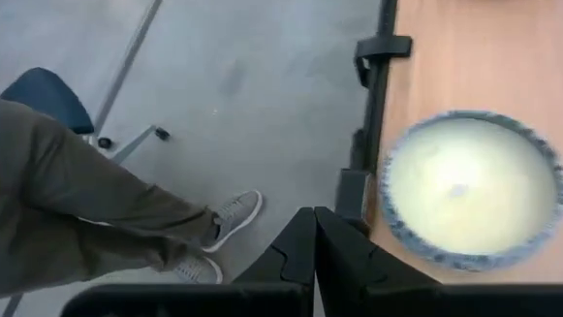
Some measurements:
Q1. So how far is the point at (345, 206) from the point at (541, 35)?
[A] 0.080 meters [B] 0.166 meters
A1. B

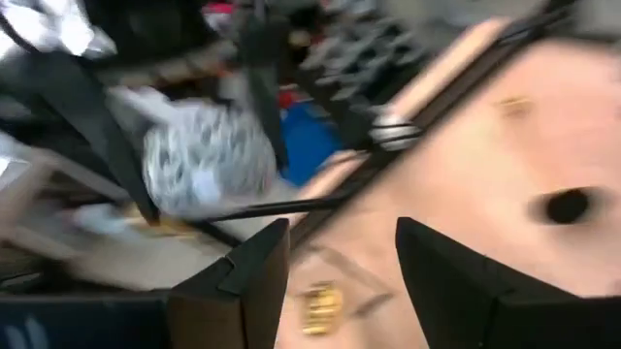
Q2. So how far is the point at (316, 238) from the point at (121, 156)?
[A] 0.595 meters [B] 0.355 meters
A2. A

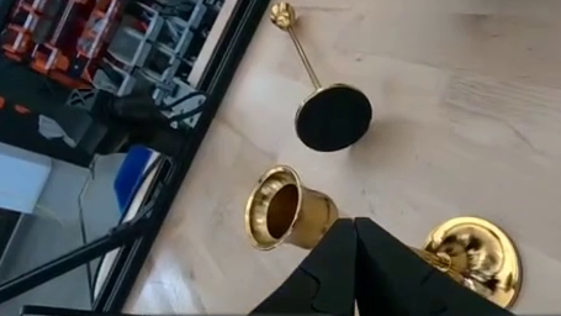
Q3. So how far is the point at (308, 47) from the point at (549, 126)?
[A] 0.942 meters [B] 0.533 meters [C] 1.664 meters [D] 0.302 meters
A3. D

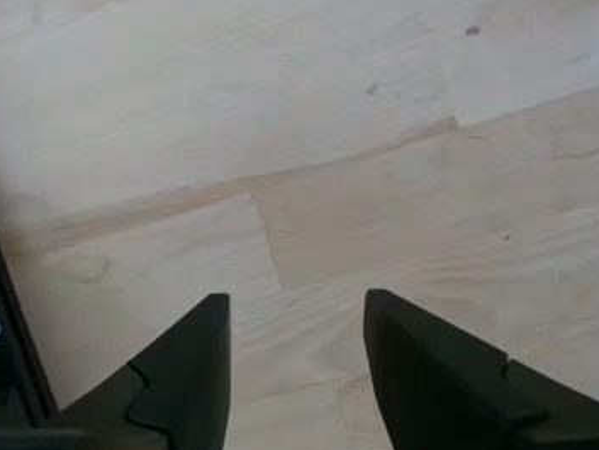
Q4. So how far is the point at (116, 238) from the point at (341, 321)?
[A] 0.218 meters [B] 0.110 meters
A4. B

